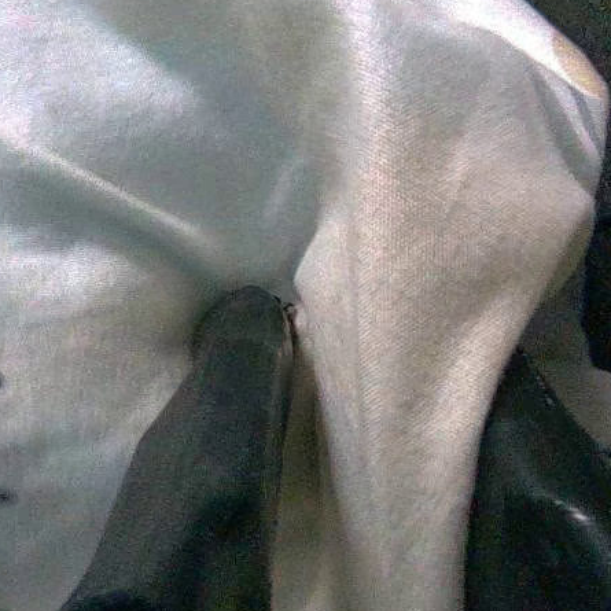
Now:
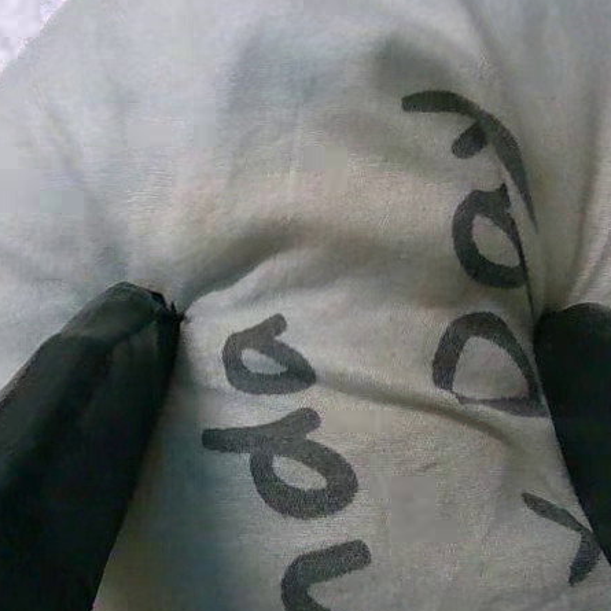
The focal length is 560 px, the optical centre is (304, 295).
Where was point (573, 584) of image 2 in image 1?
out of view
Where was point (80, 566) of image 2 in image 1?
on the gripper
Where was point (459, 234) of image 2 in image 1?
out of view
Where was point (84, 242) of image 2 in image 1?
out of view
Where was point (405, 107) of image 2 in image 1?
out of view
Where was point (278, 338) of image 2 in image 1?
out of view
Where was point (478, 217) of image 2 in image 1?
out of view
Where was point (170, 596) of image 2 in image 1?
out of view
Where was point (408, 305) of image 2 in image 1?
out of view
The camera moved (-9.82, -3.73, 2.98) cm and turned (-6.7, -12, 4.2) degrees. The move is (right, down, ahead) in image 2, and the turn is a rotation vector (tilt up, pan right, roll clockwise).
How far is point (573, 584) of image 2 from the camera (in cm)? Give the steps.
In image 1: out of view, so can't triangulate
Depth ≈ 8.0 cm
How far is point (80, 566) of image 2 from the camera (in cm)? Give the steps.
In image 1: it moves with the camera, so can't triangulate
Depth ≈ 6.8 cm
